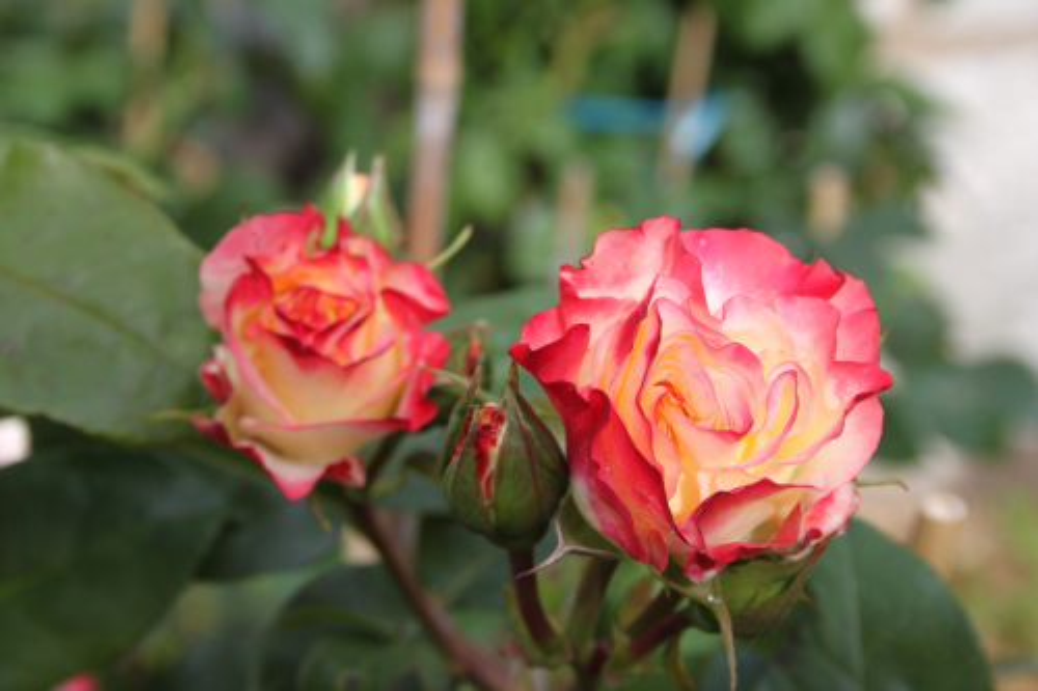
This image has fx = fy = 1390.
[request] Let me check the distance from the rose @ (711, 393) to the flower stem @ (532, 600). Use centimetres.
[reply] 6.3 cm
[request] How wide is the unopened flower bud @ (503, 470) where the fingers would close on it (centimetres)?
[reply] 2.4 cm
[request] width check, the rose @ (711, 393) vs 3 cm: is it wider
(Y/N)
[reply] Y
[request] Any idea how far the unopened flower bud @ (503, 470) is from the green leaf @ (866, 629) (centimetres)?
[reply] 11.2 cm
